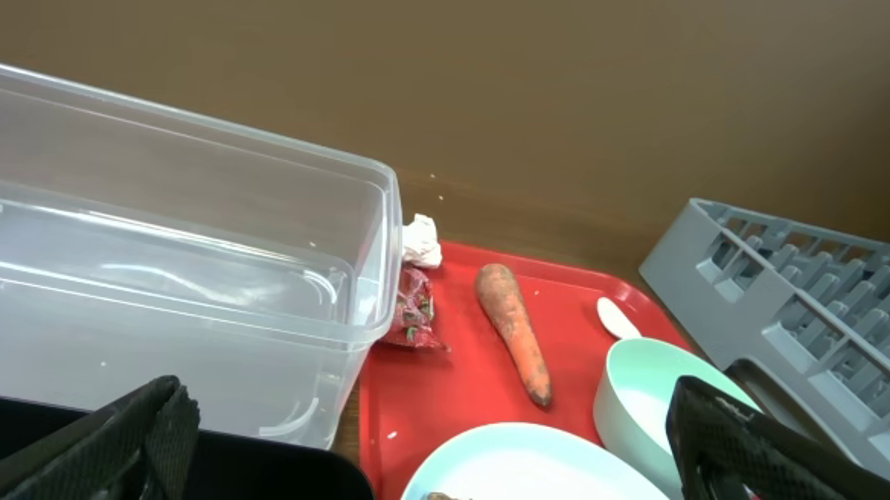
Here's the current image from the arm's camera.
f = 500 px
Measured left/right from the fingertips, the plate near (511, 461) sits 4.7 cm to the right.
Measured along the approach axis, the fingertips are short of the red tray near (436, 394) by 17.2 cm.
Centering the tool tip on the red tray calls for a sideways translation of 0.4 cm to the right.
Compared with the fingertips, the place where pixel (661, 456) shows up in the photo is lower.
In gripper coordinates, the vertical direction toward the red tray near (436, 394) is down.
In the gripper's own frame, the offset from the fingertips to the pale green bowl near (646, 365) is 16.3 cm to the right, 18.5 cm down and 21.6 cm forward.
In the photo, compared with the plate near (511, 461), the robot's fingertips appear higher.
